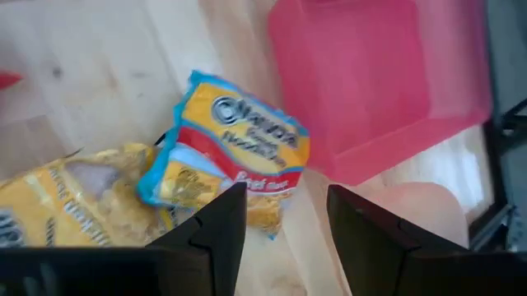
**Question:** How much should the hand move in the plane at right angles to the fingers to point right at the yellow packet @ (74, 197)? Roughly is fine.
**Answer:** 5 in to the left, then 1 in down

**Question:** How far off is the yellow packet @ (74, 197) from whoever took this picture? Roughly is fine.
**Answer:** 7 in

